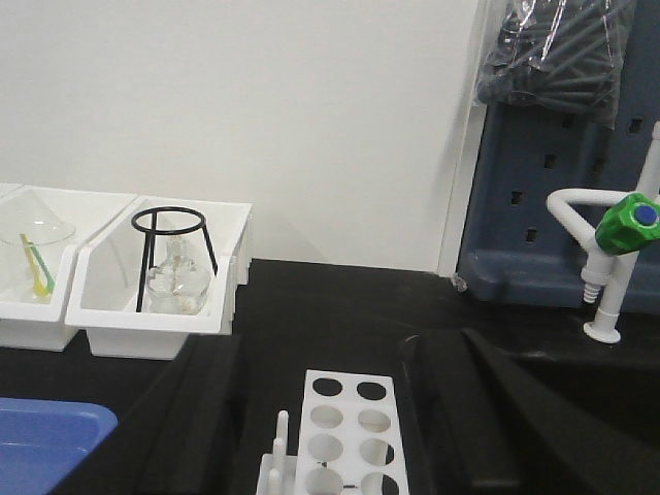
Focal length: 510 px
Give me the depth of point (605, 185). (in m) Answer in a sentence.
Relative to the camera, point (605, 185) sits at a depth of 0.721 metres.

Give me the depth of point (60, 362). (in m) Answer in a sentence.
The camera depth at point (60, 362) is 0.540 metres.

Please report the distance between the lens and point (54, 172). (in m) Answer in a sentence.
From the viewpoint of this photo, point (54, 172) is 0.760 metres away.

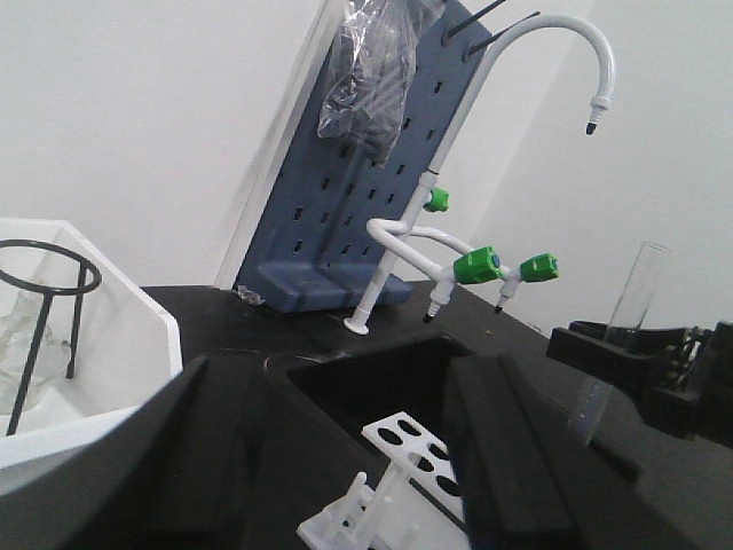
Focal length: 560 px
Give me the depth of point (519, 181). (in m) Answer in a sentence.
Relative to the camera, point (519, 181) sits at a depth of 1.455 metres.

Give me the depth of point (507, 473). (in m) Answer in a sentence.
The camera depth at point (507, 473) is 0.083 metres.

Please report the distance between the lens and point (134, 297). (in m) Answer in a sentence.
From the viewpoint of this photo, point (134, 297) is 0.473 metres away.

